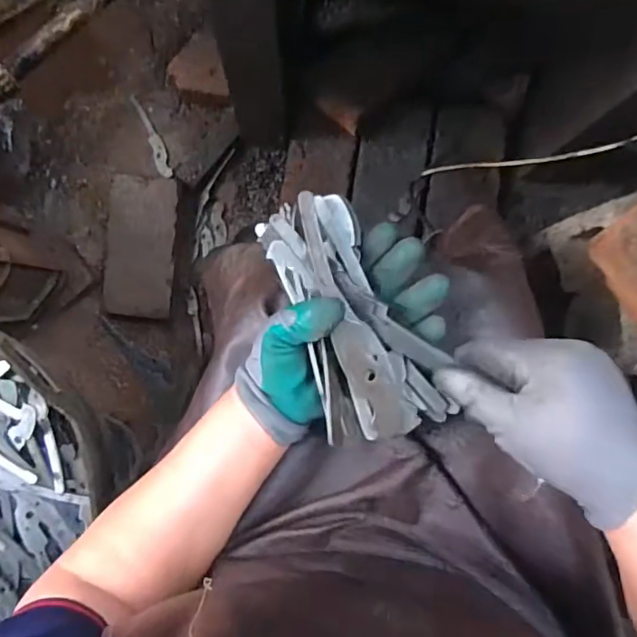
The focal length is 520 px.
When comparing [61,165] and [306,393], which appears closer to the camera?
[306,393]

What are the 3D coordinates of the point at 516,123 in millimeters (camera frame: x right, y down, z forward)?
(325, -323, 895)

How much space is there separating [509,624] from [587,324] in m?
0.45

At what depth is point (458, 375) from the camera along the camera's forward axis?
1.122 feet

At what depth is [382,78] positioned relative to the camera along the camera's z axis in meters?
0.89

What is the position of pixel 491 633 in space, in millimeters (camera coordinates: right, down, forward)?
(89, 163, 273)

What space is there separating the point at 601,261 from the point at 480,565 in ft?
1.01

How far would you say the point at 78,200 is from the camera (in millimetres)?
935

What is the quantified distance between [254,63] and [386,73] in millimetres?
229

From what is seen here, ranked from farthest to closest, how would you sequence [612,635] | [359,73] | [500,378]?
[359,73], [612,635], [500,378]

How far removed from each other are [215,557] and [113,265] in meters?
0.61

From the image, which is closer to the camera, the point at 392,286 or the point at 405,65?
the point at 392,286

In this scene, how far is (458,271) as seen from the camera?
422 mm

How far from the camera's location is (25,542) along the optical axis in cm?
55.6

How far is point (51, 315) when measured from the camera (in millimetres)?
871

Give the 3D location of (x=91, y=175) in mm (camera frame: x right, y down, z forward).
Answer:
(-425, -267, 936)

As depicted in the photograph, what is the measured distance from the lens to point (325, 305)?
34.0 cm

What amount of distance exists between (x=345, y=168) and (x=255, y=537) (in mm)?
652

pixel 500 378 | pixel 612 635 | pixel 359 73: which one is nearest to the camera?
pixel 500 378

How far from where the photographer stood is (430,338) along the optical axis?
0.37m

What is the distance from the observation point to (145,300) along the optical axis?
33.55 inches

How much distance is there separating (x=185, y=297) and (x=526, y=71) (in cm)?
67.6
